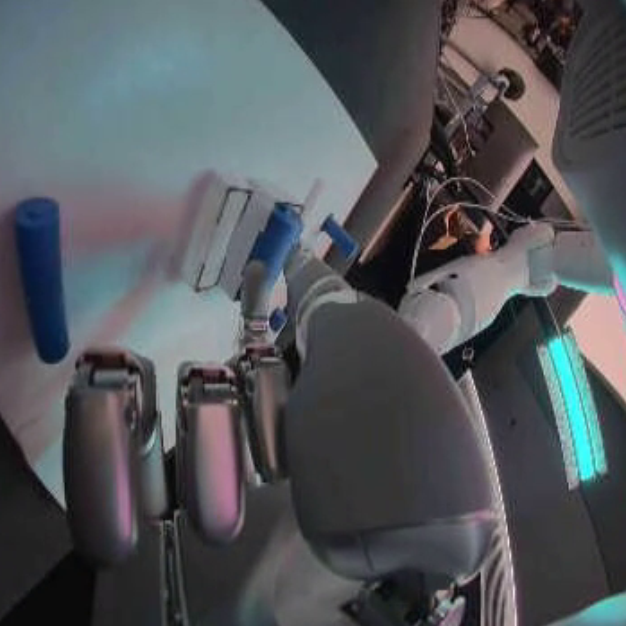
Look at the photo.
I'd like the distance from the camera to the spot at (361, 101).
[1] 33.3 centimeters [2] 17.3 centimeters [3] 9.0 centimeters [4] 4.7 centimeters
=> 2
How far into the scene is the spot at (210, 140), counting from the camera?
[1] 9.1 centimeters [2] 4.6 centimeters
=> 1
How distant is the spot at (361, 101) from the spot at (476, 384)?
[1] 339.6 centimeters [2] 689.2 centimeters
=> 1
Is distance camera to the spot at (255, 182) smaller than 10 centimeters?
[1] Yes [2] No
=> 2
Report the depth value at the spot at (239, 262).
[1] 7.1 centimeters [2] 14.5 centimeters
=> 2
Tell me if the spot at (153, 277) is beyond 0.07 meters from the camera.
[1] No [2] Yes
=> 2
